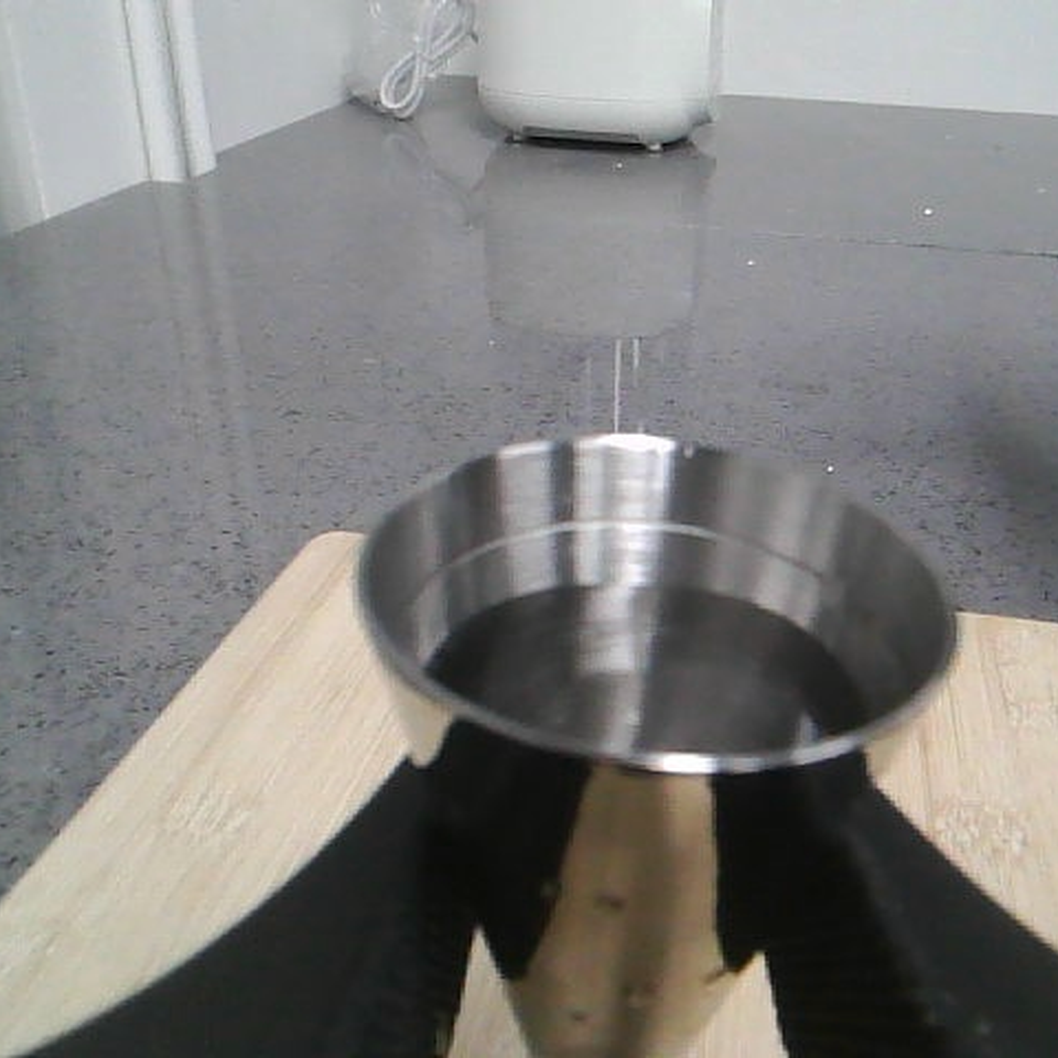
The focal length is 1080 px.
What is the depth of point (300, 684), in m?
0.261
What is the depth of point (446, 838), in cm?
9.9
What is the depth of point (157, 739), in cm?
24.1
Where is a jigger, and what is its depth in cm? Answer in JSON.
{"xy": [644, 640], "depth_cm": 10.8}
